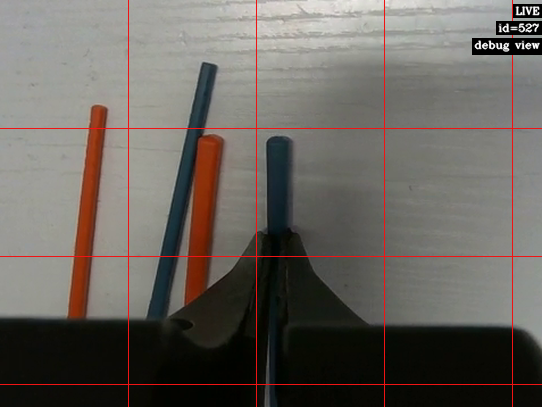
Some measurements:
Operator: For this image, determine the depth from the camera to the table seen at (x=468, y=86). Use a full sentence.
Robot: The scene depth at the table seen at (x=468, y=86) is 0.127 m.
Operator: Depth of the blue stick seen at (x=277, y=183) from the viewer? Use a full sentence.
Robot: The distance between the lens and the blue stick seen at (x=277, y=183) is 0.143 m.
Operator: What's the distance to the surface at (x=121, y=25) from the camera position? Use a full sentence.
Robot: The scene depth at the surface at (x=121, y=25) is 0.140 m.
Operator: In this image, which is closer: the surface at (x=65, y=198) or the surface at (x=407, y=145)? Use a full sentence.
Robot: In the depth comparison of the surface at (x=65, y=198) and the surface at (x=407, y=145), the closer one is the surface at (x=407, y=145).
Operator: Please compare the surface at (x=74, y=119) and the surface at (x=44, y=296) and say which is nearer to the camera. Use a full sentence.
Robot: For the surface at (x=74, y=119) versus the surface at (x=44, y=296), closer to the camera is the surface at (x=74, y=119).
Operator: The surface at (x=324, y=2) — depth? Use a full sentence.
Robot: The estimated depth of the surface at (x=324, y=2) from the camera is 0.127 m.
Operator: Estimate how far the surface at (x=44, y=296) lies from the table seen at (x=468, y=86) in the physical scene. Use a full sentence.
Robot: Measured in 3D, the distance from the table seen at (x=468, y=86) to the surface at (x=44, y=296) is 0.168 m.
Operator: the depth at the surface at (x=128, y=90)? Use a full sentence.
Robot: From the viewpoint of this photo, the surface at (x=128, y=90) is 0.146 m away.
